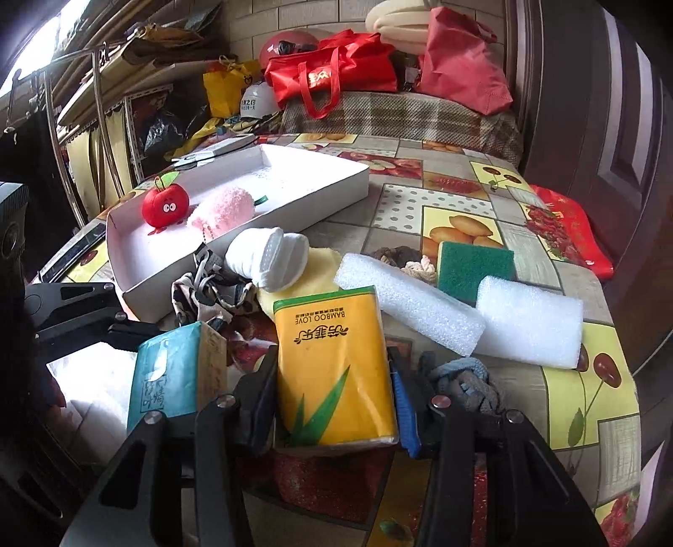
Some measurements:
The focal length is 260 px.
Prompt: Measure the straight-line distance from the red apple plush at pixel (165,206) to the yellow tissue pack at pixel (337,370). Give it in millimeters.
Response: About 309mm apart.

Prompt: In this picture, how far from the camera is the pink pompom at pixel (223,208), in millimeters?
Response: Depth: 240mm.

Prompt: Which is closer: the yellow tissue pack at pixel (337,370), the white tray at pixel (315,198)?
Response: The yellow tissue pack.

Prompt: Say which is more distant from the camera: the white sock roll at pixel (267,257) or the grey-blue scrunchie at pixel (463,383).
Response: I think the white sock roll.

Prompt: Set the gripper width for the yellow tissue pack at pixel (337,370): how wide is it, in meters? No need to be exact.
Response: roughly 0.04m

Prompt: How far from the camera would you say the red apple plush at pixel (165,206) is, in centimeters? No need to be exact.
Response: It's roughly 27cm from the lens.

